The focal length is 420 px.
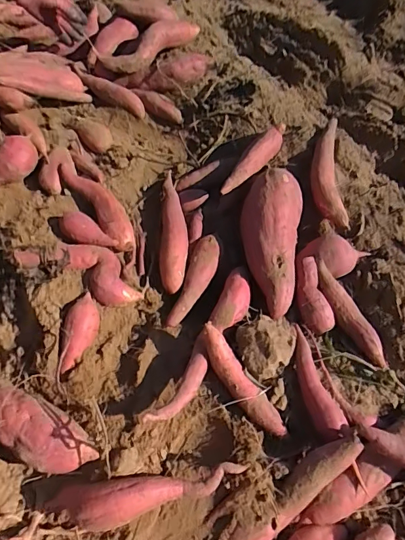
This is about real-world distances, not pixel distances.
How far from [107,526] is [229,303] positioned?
0.327 metres

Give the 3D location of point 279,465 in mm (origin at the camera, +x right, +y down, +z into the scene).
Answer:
(97, 246, 532)

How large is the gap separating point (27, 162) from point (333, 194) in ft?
1.835

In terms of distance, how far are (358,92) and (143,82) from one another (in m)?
0.513

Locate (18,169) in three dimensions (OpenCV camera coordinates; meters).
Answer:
(-0.342, -0.187, 0.785)

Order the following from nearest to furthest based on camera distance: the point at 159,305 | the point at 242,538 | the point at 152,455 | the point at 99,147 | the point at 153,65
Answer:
the point at 242,538
the point at 152,455
the point at 159,305
the point at 99,147
the point at 153,65

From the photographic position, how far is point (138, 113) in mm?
936

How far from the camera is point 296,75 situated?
1.060m

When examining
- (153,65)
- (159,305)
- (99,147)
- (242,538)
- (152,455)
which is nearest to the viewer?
(242,538)

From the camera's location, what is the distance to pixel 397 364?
608 millimetres

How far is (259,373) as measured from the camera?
58.3 centimetres

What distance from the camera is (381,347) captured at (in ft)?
2.029

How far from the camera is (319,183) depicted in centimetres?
73.4

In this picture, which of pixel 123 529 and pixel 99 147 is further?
pixel 99 147

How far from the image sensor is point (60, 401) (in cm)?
60.9

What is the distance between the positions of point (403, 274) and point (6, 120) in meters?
0.821

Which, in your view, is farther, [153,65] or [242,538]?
[153,65]

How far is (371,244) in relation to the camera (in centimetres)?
70.8

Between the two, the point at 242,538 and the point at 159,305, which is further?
the point at 159,305

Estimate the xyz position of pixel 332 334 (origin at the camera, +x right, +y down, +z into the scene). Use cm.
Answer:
(19.9, 9.9, 64.7)

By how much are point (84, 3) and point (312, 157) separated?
884 millimetres

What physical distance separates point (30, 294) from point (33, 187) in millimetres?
243

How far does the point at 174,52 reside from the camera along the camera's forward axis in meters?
0.994
